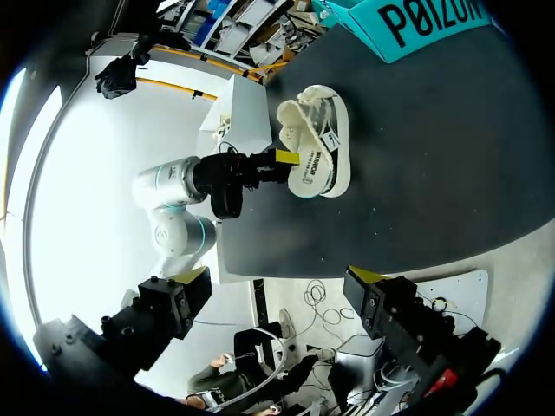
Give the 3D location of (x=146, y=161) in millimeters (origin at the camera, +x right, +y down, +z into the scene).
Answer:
(-1177, -397, 1279)

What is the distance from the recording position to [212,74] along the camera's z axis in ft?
5.467

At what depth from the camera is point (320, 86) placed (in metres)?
0.330

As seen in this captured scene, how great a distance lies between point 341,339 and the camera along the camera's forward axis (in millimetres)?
989

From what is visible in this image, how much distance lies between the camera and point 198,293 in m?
0.088

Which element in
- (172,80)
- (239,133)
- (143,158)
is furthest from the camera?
(172,80)

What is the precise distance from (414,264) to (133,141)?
196.0 centimetres

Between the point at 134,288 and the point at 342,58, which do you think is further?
the point at 134,288

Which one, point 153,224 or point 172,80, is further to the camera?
point 172,80

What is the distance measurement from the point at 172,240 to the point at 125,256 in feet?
4.154

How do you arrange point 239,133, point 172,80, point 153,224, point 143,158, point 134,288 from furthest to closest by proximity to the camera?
point 172,80 → point 143,158 → point 134,288 → point 239,133 → point 153,224

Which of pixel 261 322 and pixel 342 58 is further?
pixel 261 322

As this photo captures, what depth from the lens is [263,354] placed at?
1.409m

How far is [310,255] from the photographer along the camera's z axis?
0.376m

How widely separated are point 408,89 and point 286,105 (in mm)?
233

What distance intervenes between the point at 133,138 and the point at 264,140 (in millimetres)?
1543

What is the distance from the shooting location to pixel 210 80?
1692 millimetres

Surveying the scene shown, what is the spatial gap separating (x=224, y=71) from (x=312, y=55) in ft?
6.493

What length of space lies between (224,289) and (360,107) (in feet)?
5.564

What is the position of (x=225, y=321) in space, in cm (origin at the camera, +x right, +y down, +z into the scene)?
(-49.8, 109.4, 142.6)

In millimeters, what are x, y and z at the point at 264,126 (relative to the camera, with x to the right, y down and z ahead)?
(-45, -244, 525)

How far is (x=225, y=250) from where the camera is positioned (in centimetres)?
72.5

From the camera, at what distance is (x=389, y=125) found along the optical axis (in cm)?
25.5
